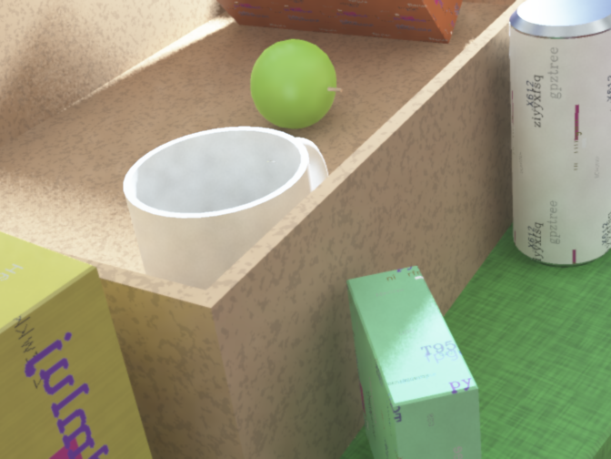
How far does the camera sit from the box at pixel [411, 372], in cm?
32.9 centimetres
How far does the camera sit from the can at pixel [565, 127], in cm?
46.4 centimetres
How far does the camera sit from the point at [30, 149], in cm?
71.9 centimetres
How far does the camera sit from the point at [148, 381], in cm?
35.4 centimetres
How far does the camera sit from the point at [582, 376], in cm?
43.8 centimetres
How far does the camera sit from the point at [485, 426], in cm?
41.9 centimetres
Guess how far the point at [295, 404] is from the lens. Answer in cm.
37.2 centimetres
